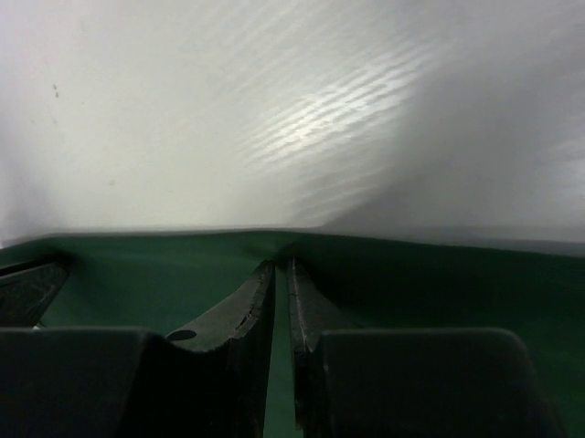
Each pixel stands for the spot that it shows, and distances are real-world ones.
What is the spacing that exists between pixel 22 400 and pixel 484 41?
10.7 cm

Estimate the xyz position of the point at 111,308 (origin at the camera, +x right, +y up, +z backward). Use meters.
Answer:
(-0.123, -0.059, -0.242)

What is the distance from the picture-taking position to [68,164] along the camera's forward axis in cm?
19.7

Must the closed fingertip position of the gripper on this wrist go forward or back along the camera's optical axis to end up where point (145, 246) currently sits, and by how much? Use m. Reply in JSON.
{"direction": "forward", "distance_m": 0.045}

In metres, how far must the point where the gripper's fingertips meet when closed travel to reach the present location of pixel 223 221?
0.034

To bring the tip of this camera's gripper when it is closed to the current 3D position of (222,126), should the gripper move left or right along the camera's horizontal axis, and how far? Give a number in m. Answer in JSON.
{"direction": "left", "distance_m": 0.022}

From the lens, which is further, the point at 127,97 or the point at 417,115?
the point at 127,97

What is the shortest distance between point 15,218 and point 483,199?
0.303m

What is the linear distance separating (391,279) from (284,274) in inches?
1.76

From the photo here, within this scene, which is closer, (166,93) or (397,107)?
(397,107)

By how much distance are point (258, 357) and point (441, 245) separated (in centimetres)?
6.7

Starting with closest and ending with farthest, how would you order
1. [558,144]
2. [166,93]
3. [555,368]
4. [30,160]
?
1. [558,144]
2. [555,368]
3. [166,93]
4. [30,160]

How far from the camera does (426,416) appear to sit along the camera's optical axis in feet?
0.096

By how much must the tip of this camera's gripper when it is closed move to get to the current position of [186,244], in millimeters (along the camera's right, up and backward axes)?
(-47, 8, -26)

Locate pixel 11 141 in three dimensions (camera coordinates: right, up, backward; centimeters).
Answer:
(-17.0, 4.8, -21.4)

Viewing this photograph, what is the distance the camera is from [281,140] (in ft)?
0.414

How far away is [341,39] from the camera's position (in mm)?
101

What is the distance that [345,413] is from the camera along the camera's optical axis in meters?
0.030

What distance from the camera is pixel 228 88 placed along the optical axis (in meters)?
0.126

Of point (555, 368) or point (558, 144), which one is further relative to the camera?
point (555, 368)

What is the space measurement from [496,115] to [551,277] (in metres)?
0.050

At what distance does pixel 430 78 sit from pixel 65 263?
25.3 cm

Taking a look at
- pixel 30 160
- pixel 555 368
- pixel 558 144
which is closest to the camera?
pixel 558 144

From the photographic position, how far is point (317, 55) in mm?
106

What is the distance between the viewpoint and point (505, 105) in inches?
3.58

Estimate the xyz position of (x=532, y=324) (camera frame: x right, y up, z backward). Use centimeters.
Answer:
(7.4, -3.2, -11.1)

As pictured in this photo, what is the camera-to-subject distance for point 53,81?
0.557 ft
